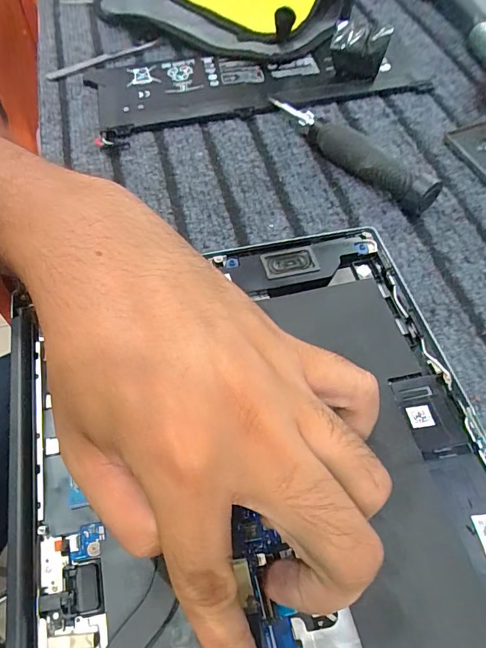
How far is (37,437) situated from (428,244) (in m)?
0.247

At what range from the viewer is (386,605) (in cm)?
15.2

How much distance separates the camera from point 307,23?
1.300 ft

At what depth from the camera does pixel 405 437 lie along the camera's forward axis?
19.2 cm

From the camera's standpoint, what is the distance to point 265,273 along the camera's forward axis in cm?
23.8

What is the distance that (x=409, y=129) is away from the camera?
0.339 metres

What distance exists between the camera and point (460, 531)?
0.170 meters

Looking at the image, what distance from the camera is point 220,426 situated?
0.359 feet

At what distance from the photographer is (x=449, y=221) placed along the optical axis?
287 millimetres

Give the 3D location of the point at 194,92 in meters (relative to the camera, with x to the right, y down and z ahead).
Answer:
(-0.044, -0.179, 0.354)

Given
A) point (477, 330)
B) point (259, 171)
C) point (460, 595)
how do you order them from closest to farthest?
point (460, 595) → point (477, 330) → point (259, 171)

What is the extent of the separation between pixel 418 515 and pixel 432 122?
0.285 meters

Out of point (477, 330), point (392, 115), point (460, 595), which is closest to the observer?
point (460, 595)

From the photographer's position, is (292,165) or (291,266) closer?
(291,266)

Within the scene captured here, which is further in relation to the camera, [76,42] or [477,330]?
[76,42]

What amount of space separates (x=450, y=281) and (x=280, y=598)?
19.9cm

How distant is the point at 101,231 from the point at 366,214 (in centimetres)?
20.0

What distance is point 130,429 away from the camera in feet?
0.351

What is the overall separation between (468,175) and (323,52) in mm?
164

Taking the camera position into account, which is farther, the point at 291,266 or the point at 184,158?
the point at 184,158

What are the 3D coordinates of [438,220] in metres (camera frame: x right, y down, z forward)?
(0.116, -0.060, 0.287)

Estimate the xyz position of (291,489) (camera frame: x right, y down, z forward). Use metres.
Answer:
(0.012, 0.046, 0.111)

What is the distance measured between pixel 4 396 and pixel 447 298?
43.5 centimetres
